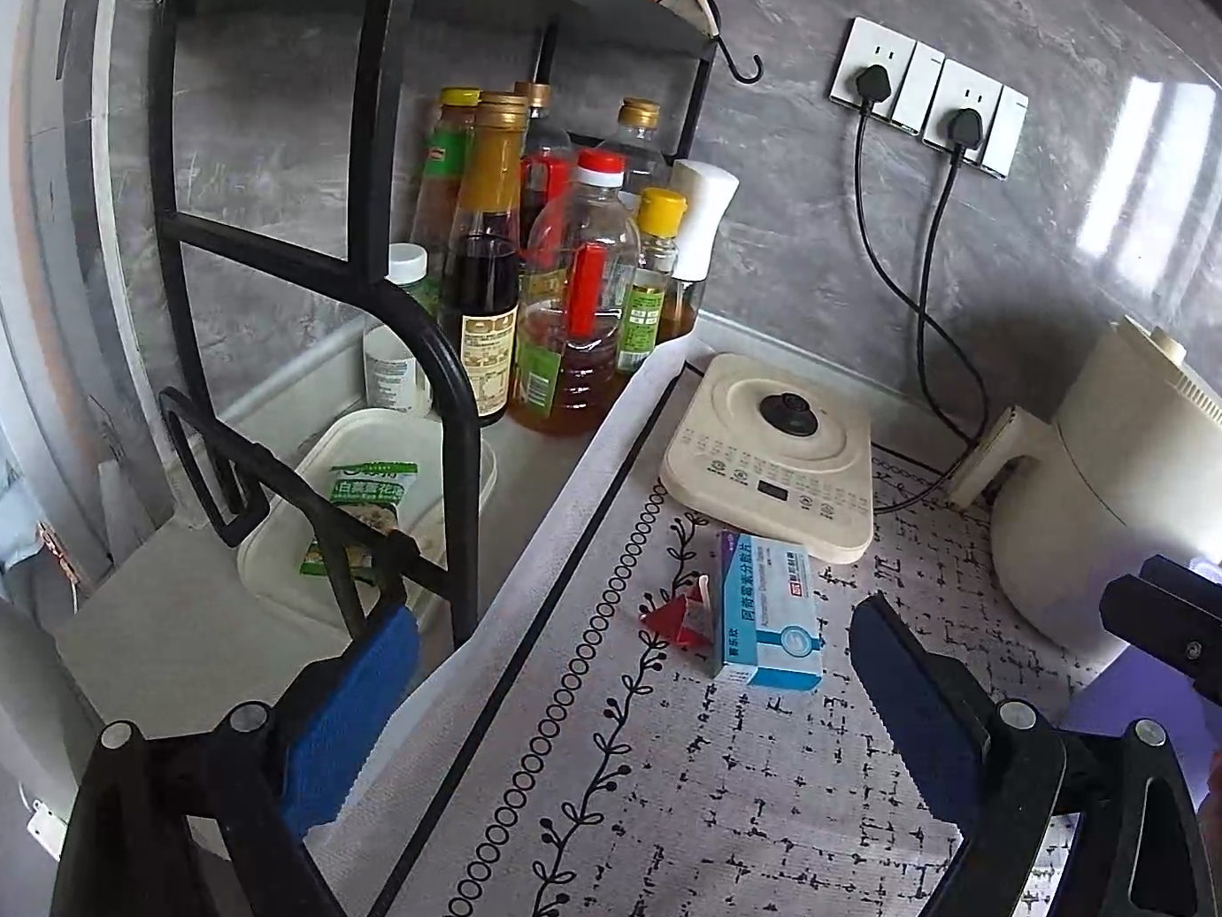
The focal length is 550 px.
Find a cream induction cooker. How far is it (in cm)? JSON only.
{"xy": [772, 454], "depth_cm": 43.1}
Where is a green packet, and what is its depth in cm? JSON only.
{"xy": [368, 489], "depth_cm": 30.1}
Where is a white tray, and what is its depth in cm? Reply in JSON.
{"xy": [368, 434], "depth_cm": 36.7}
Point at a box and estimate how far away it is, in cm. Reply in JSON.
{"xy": [766, 634], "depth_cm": 30.1}
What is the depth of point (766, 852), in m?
0.218
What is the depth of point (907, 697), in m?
0.082
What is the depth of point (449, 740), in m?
0.236
